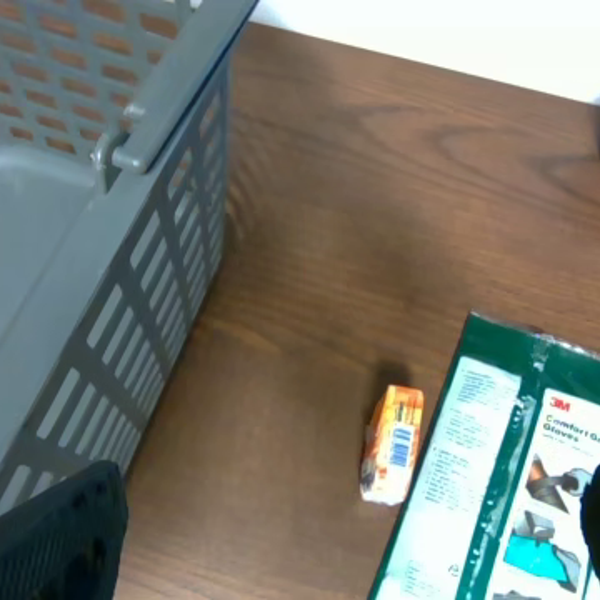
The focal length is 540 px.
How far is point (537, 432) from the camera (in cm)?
40.6
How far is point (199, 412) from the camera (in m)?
0.406
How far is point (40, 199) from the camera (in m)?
0.456
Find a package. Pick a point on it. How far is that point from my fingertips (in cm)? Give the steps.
Where the fingertips would meet: at (343, 491), depth ≈ 9.5 cm
Package: at (392, 435), depth ≈ 36.4 cm
Forward = object depth - fingertip depth = 36.4 - 9.5 = 26.9 cm
Right of the fingertips ≈ 3.0 cm
Down from the fingertips ≈ 5.8 cm
Straight-line distance = sqrt(forward^2 + right^2 + down^2) = sqrt(26.9^2 + 3.0^2 + 5.8^2) = 27.7 cm
